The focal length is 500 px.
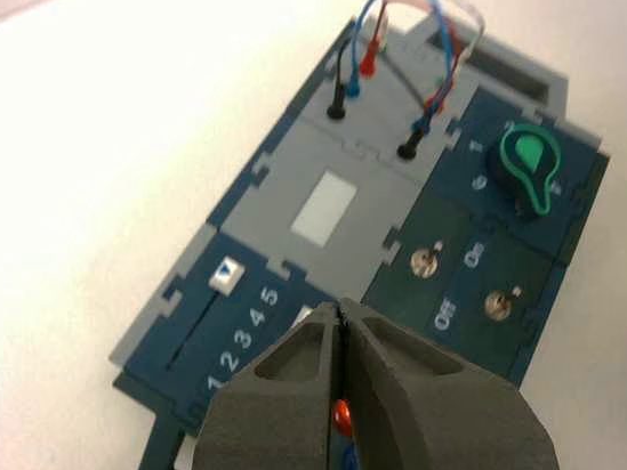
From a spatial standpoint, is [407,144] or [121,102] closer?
[407,144]

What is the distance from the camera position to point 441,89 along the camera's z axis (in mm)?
357

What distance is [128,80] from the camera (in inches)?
17.01

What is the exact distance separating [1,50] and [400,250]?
1.265 ft

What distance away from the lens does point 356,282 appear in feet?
1.010

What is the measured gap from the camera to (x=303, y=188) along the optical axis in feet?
1.065

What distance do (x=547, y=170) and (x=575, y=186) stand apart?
0.123 ft

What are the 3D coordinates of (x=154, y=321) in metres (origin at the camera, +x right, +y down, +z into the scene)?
(-0.092, 0.050, 0.285)

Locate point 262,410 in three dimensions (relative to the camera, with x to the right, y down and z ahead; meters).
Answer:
(-0.008, 0.028, 0.078)

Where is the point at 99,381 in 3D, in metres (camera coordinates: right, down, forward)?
(-0.153, 0.105, 0.349)

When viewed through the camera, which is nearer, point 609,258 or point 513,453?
point 513,453

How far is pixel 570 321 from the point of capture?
1.325 feet

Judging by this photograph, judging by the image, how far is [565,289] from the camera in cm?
41.3

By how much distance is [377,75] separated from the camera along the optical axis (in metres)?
0.359

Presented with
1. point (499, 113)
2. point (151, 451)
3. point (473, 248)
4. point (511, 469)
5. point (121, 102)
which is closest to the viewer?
point (511, 469)

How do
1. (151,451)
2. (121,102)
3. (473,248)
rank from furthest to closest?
(121,102) > (473,248) > (151,451)

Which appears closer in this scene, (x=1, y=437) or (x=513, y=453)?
(x=513, y=453)

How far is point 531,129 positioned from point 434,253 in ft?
0.359

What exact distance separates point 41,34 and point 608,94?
0.536 m

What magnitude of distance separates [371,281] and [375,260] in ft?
0.045

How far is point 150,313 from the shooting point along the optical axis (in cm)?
28.7

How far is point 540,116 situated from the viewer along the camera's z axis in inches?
14.34
